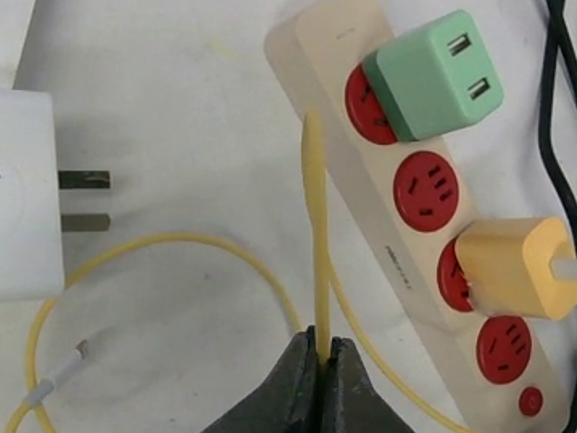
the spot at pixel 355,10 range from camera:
0.272 meters.
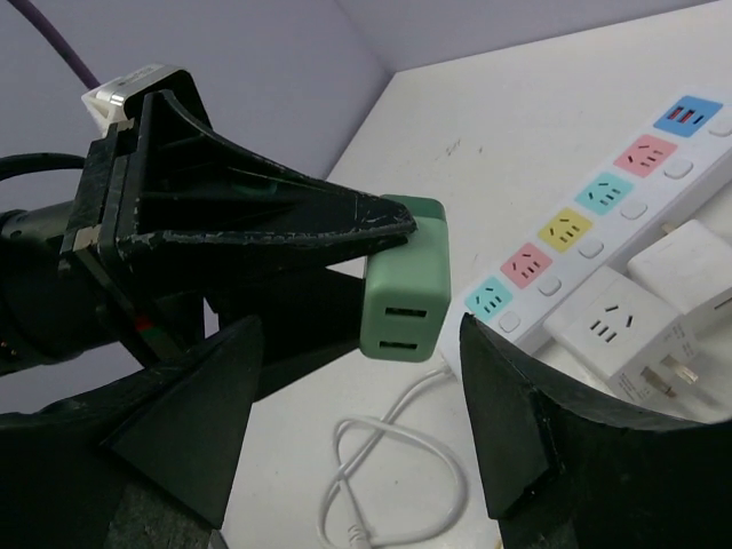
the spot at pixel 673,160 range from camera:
0.335 meters.
